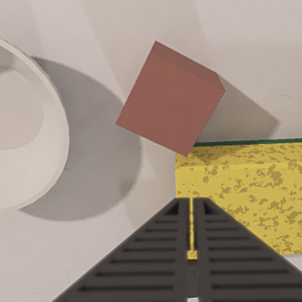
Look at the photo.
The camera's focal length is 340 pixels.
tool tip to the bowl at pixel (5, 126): 156 millimeters
